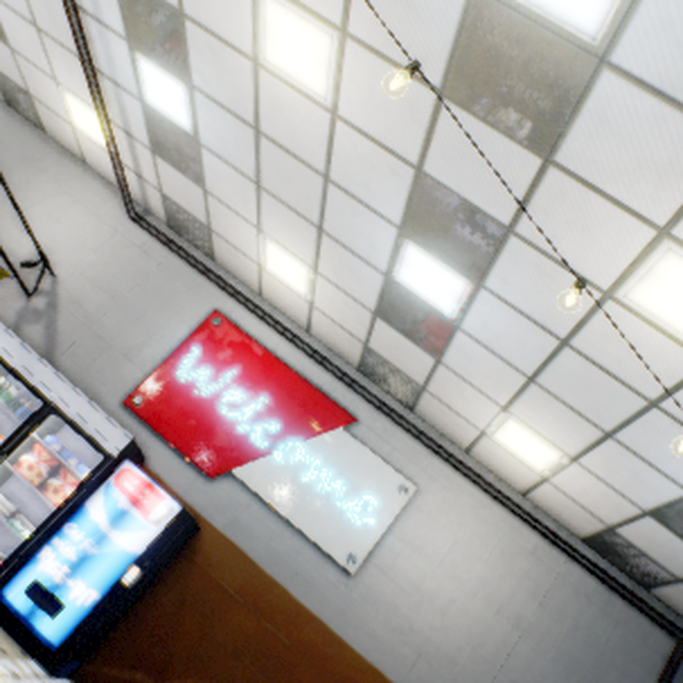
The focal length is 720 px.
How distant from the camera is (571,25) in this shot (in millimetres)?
4091

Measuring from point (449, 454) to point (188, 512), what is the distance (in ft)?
11.3

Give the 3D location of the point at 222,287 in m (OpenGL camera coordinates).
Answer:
(-1.72, 0.79, -10.20)

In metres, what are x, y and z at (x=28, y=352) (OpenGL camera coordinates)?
(-3.81, -0.12, -8.62)

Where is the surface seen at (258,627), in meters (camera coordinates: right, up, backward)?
(-0.99, -3.31, -8.51)

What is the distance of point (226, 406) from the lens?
9500 millimetres

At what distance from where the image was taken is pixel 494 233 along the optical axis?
19.3 ft

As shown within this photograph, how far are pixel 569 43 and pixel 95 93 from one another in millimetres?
6531

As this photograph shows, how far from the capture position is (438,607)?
8.80 m

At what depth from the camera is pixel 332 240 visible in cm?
769

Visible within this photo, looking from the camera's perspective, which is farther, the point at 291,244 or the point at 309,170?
the point at 291,244

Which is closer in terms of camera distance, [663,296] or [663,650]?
[663,296]

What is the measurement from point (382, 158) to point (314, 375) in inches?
170

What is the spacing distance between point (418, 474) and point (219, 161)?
4.64m

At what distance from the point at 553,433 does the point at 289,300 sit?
3.83 m

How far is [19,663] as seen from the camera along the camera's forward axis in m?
6.84

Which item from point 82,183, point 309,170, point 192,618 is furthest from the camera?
point 82,183

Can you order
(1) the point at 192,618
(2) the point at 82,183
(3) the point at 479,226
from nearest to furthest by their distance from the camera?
(3) the point at 479,226 → (1) the point at 192,618 → (2) the point at 82,183

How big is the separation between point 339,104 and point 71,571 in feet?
18.3

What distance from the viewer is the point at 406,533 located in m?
9.11

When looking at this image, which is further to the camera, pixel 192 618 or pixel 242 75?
pixel 192 618

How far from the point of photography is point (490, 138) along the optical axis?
514cm

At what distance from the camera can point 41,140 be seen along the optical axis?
11027mm
